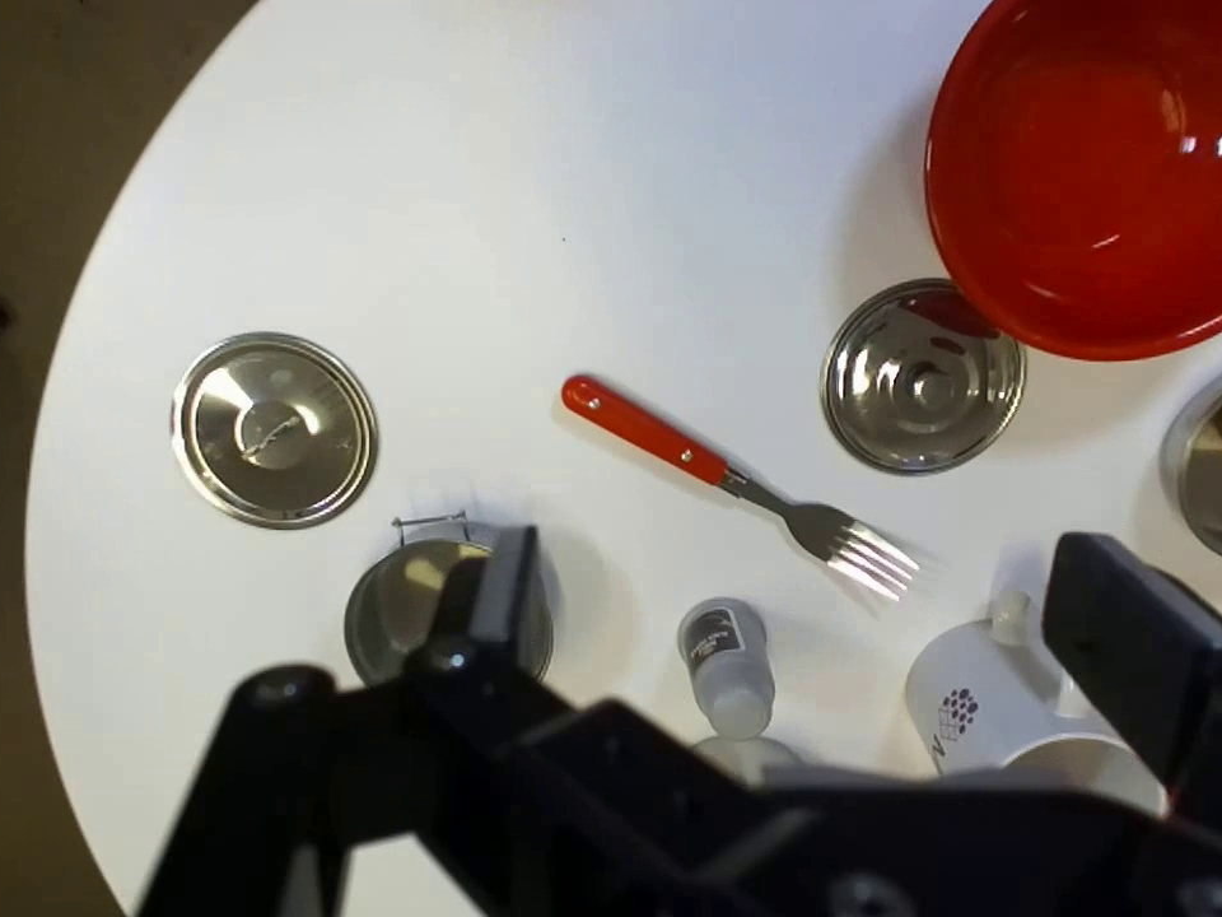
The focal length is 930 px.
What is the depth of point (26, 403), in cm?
133.5
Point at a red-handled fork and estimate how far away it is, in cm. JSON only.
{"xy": [733, 478], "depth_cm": 45.2}
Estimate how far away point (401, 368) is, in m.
0.449
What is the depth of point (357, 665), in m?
0.459
